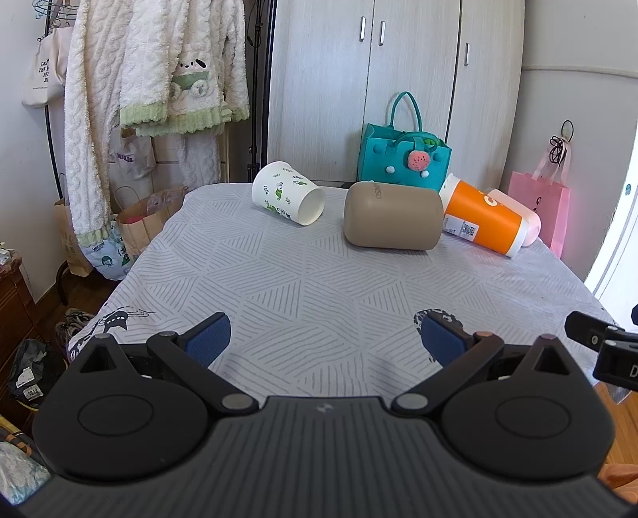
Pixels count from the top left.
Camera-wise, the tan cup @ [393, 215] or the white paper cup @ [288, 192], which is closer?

From the camera's viewpoint, the closer of the tan cup @ [393, 215] and the white paper cup @ [288, 192] is the tan cup.

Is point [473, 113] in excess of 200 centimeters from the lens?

no

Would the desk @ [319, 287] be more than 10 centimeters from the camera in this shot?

yes

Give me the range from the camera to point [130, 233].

Relative to the camera, point [130, 233] sits at a depth of 86.5 centimeters.

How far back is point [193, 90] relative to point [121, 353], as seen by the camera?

Point [193, 90] sits deeper in the scene than point [121, 353], by 55.3 centimeters.

